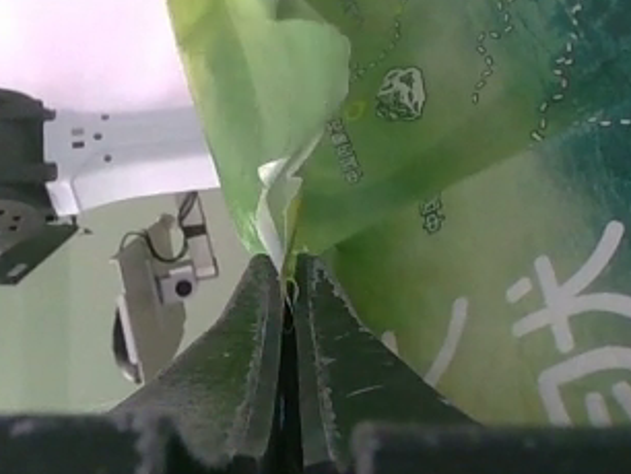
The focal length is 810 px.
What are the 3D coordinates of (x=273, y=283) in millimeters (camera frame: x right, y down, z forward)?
(-7, 6, 121)

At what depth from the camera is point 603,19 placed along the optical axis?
168 mm

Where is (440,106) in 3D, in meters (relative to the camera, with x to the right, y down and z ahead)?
(0.028, -0.031, 0.185)

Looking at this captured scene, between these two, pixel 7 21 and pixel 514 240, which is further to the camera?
pixel 7 21

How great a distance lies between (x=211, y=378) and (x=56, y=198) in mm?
490

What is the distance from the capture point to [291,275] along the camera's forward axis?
0.421 feet

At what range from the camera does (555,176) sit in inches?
5.65

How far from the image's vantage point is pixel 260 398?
3.26 inches

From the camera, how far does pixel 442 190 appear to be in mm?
160

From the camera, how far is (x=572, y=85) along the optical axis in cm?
17.0

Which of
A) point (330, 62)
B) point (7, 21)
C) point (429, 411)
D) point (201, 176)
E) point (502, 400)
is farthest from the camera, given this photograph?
point (7, 21)

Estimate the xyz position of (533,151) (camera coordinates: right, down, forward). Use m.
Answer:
(0.039, -0.016, 0.148)

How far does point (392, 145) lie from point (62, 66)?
714 mm

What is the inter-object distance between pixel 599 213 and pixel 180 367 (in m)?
0.078

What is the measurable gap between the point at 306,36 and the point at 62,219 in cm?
42.6

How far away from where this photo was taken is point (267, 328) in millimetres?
104

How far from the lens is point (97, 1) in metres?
0.776

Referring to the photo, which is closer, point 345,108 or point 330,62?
point 330,62

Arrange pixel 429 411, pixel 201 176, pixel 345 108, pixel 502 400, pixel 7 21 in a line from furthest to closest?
pixel 7 21
pixel 201 176
pixel 345 108
pixel 502 400
pixel 429 411

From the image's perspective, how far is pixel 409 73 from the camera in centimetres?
18.9

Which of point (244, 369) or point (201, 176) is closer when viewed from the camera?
point (244, 369)

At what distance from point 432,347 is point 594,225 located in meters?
0.035

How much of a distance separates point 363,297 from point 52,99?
2.526 ft
